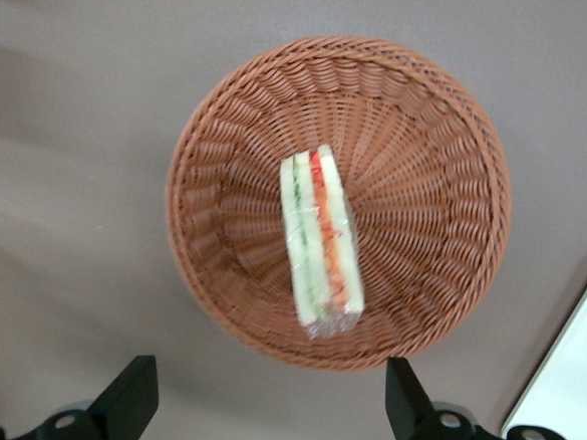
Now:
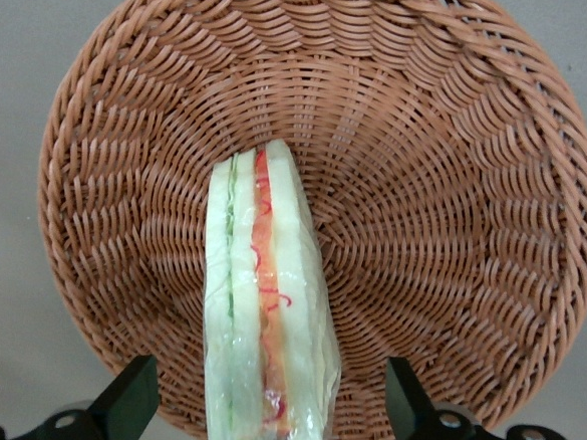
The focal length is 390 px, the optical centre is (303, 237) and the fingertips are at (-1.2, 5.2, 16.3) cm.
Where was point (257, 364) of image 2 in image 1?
[324, 268]
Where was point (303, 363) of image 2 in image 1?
[351, 265]
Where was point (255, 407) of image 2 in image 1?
[326, 289]
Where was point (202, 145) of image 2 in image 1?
[271, 148]
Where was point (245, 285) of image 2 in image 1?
[313, 226]
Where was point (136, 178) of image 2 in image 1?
[222, 169]
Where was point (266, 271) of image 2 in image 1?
[324, 218]
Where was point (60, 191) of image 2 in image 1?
[183, 175]
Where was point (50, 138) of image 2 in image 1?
[184, 141]
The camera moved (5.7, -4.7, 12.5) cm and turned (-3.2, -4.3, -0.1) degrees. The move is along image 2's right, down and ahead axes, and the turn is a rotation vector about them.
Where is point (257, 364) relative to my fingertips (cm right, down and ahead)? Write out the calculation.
Same point in image 1: (324, 268)
Lens distortion: small
Without the rotation = (324, 268) rotated by (3.2, 4.3, 0.1) degrees = (353, 246)
Parallax in y = 246 − 364 = -118 px
Pixels from centre = 246 − 237 = 9 px
Depth = (focal length × move down − pixels from centre × move ahead) ÷ parallax = (390 × (-4.7) − 9 × 12.5) ÷ (-118) = (-1833 − 112.5) ÷ (-118) = -1945.5 ÷ (-118) = 16.5 cm
Right of the camera = (x − centre x) × depth ÷ focal length = (257 − 303) × 16.5 ÷ 390 = -1.9 cm
Down from the camera = (y − centre y) × depth ÷ focal length = (364 − 237) × 16.5 ÷ 390 = 5.4 cm
Offset = (right, down, depth) − fingertips = (-1.9, 5.4, 16.5) − (-1.2, 5.2, 16.3) = (-0.7, 0.2, 0.2) cm
Between the fingers? yes
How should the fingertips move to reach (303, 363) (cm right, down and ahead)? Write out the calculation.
Same point in image 1: (351, 265)
Lens distortion: small
Without the rotation = (351, 265) rotated by (3.2, 4.3, 0.1) degrees = (381, 243)
Parallax in y = 243 − 363 = -120 px
Pixels from centre = 243 − 237 = 6 px
Depth = (focal length × move down − pixels from centre × move ahead) ÷ parallax = (390 × (-4.7) − 6 × 12.5) ÷ (-120) = (-1833 − 75) ÷ (-120) = -1908 ÷ (-120) = 15.9 cm
Right of the camera = (x − centre x) × depth ÷ focal length = (303 − 303) × 15.9 ÷ 390 = 0.0 cm
Down from the camera = (y − centre y) × depth ÷ focal length = (363 − 237) × 15.9 ÷ 390 = 5.1 cm
Offset = (right, down, depth) − fingertips = (0.0, 5.1, 15.9) − (-1.2, 5.2, 16.3) = (1.2, -0.1, -0.4) cm
Between the fingers? yes
